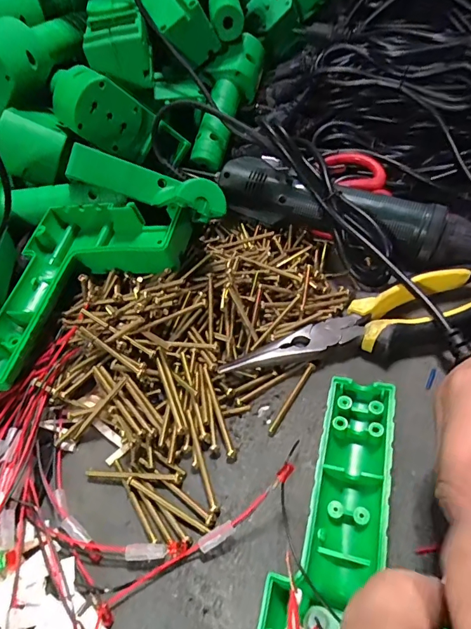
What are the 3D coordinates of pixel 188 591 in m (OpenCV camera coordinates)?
(-0.022, 0.131, 0.200)

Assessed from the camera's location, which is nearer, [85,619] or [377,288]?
[85,619]

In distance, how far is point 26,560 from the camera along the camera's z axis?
211 millimetres

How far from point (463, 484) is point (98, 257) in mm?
250

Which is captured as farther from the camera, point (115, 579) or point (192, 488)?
point (192, 488)

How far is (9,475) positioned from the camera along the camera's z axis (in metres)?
0.231

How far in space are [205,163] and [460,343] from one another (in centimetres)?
29.7

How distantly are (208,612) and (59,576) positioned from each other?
74 mm

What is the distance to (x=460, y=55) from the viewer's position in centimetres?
37.6

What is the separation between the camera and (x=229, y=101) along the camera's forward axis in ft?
1.450

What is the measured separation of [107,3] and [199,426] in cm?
39.7

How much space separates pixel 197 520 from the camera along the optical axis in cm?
21.7

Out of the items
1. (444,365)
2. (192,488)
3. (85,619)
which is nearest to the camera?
(85,619)

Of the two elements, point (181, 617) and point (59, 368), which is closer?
point (181, 617)

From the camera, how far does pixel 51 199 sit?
342mm

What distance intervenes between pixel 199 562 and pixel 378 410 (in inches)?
4.58

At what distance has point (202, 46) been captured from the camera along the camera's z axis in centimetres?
42.3

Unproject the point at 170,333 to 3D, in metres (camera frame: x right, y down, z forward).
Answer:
(-0.044, 0.013, 0.286)

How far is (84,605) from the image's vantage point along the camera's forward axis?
199mm

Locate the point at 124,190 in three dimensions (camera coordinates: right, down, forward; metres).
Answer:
(-0.089, -0.099, 0.340)

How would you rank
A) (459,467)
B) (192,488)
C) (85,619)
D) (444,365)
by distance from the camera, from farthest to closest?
(444,365), (192,488), (85,619), (459,467)

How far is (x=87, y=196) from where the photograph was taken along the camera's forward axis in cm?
34.1

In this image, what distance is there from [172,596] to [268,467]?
0.076m
